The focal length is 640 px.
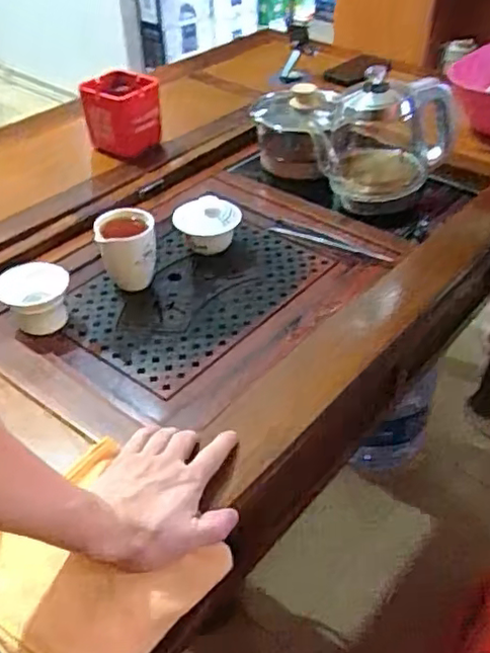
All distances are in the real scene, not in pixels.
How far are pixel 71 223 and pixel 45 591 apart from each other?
0.599m

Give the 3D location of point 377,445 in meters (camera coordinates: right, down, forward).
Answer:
(0.308, 0.278, 1.455)

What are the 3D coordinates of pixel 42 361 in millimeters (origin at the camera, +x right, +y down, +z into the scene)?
(-217, 39, 694)

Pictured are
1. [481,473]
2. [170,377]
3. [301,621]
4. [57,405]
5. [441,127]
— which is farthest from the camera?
[481,473]

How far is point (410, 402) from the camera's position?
54.62 inches

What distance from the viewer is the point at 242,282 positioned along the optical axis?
2.733 ft

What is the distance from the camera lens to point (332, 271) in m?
0.852

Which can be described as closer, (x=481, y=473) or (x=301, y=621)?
(x=301, y=621)

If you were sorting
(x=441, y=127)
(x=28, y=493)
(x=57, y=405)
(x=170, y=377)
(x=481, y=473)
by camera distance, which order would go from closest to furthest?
(x=28, y=493) < (x=57, y=405) < (x=170, y=377) < (x=441, y=127) < (x=481, y=473)

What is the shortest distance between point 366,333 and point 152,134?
573mm

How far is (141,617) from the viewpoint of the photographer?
1.510 feet

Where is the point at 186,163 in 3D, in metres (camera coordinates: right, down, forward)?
(-0.093, -0.264, 1.070)

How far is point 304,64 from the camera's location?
135.3 cm

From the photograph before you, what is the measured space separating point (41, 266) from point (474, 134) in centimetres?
72.7

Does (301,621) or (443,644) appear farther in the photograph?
(301,621)

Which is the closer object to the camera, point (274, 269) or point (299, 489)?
point (299, 489)

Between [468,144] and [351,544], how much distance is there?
826mm

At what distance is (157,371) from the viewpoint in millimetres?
713

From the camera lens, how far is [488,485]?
1468mm

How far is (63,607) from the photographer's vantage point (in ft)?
1.489

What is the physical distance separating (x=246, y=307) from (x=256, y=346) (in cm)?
7.9

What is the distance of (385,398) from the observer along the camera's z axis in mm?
820

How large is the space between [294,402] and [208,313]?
0.688ft
